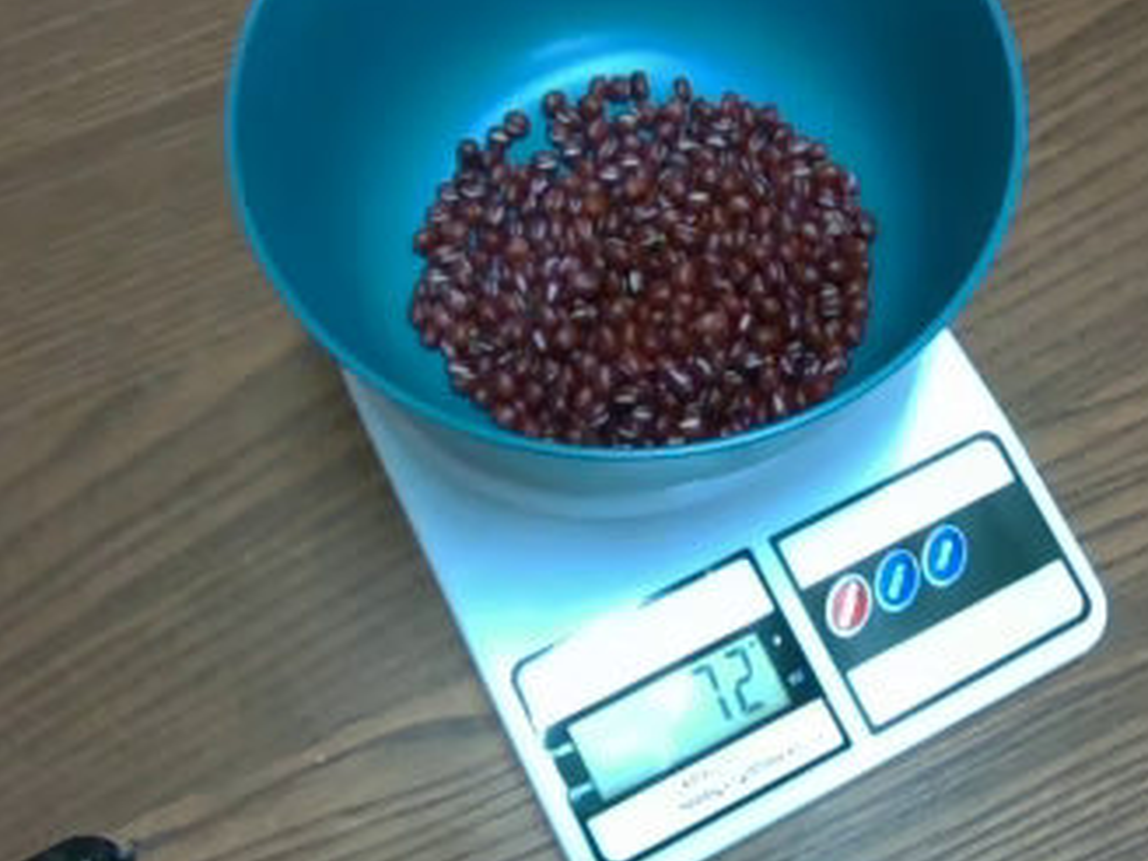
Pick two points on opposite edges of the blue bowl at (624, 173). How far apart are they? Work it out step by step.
Physical size: about 16.2 cm
Edge pixels: (232, 169), (1020, 169)
Apparent size = 1020 - 232 = 788 px
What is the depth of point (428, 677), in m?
0.30
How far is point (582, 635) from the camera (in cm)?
28.5
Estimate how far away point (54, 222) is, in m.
0.34
